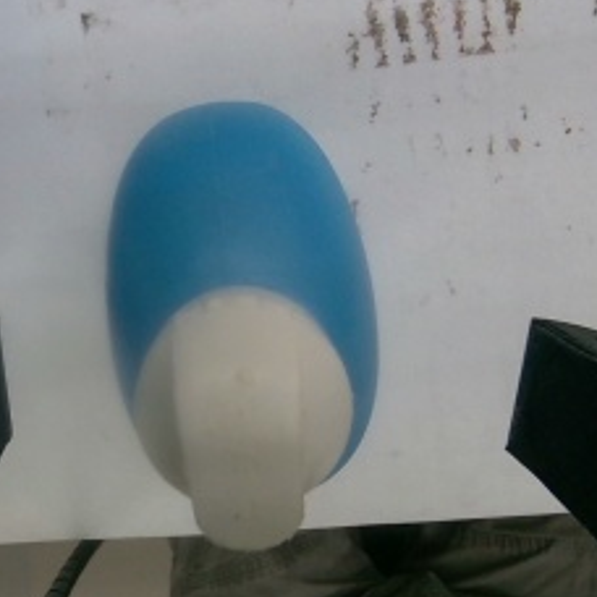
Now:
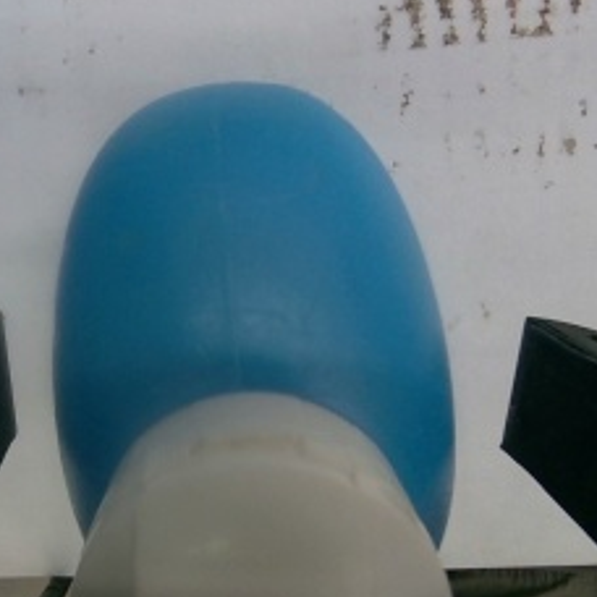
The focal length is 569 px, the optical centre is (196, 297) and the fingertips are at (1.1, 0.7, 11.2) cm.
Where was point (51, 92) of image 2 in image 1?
[74, 113]
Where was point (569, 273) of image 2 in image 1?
[521, 254]
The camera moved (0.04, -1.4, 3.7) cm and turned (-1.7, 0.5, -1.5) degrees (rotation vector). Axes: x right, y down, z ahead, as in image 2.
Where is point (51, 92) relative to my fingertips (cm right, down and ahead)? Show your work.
In image 1: (74, 113)
Lens distortion: small
With the camera's turn undone = (74, 113) rotated by (1.7, -0.5, 1.5) degrees = (73, 91)
Disparity in x = 73 - 51 = 22 px
Pixels from centre = 73 - 196 = -123 px
Depth = (focal length · move right - pixels from centre · move ahead) / disparity = (569 · 0.04 - (-123) · 3.7) / 22 = (22.76 - (-455.1)) / 22 = 477.86 / 22 = 21.7 cm
Right of the camera = (x - centre x) · depth / focal length = (51 - 196) · 21.7 / 569 = -5.5 cm
Down from the camera = (y - centre y) · depth / focal length = (92 - 297) · 21.7 / 569 = -7.8 cm
From the fingertips = (right, down, depth) - fingertips = (-5.5, -7.8, 21.7) - (1.1, 0.7, 11.2) = (-6.6, -8.5, 10.5) cm
If I closed now, would that point be between the fingertips? no
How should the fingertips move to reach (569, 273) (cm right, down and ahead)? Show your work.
In image 1: (521, 254)
Lens distortion: small
With the camera's turn undone = (521, 254) rotated by (1.7, -0.5, 1.5) degrees = (516, 246)
Disparity in x = 516 - 569 = -53 px
Pixels from centre = 516 - 196 = 320 px
Depth = (focal length · move right - pixels from centre · move ahead) / disparity = (569 · 0.04 - 320 · 3.7) / (-53) = (22.76 - 1184) / (-53) = -1161.24 / (-53) = 21.9 cm
Right of the camera = (x - centre x) · depth / focal length = (569 - 196) · 21.9 / 569 = 14.4 cm
Down from the camera = (y - centre y) · depth / focal length = (273 - 297) · 21.9 / 569 = -0.9 cm
From the fingertips = (right, down, depth) - fingertips = (14.4, -0.9, 21.9) - (1.1, 0.7, 11.2) = (13.3, -1.6, 10.7) cm
If I closed now, would that point be between the fingertips? no
